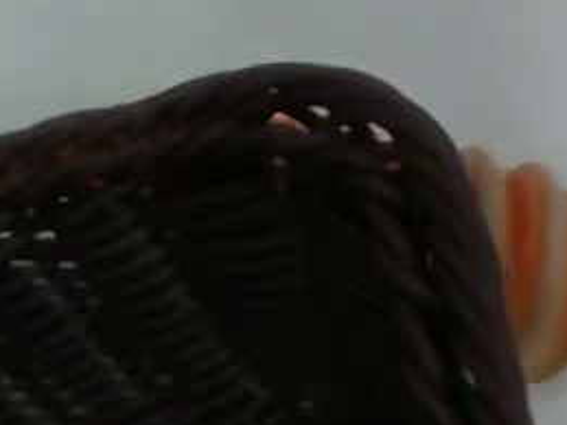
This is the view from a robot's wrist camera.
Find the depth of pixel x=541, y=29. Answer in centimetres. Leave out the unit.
41.1
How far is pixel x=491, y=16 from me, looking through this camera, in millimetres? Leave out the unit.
413
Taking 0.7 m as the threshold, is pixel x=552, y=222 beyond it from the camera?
no
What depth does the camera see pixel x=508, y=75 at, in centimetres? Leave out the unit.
40.8
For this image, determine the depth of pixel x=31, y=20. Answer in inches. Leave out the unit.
16.7
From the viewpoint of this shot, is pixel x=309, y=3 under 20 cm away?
no
